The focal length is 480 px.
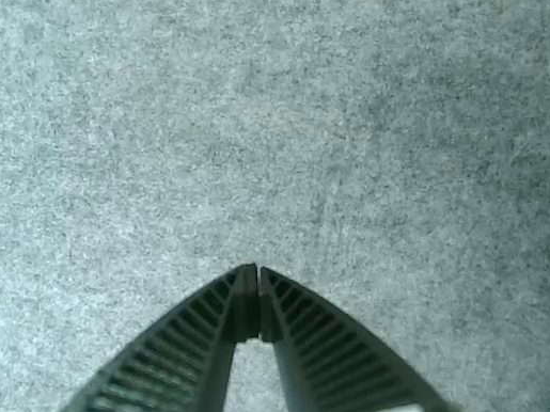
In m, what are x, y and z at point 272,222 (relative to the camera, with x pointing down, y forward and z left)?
(0.009, 0.270, 0.001)

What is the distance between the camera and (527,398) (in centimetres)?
25.8

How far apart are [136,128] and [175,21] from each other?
64mm

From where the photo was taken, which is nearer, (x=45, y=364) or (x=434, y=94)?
(x=434, y=94)

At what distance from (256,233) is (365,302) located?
0.234 ft

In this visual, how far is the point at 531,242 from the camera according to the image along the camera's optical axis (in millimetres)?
252

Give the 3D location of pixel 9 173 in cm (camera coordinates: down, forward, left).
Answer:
(-1.9, 28.8, 15.6)

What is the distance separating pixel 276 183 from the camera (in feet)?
0.879

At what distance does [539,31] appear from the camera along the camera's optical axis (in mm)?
245

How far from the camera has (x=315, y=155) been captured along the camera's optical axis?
0.866 feet

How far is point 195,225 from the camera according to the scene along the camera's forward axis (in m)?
0.275

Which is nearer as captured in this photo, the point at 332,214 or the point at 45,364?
the point at 332,214

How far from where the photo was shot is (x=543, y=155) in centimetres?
24.9

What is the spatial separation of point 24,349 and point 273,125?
0.656 feet

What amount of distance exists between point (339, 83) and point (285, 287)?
0.539 feet

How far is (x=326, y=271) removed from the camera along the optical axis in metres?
0.268

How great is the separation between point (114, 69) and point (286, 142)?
10.7 centimetres

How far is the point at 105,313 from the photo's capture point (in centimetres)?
28.6

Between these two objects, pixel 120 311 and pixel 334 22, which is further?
pixel 120 311

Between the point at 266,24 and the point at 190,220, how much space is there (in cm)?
11.7

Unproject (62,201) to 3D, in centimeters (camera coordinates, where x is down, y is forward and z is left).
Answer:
(-0.3, 28.5, 12.4)
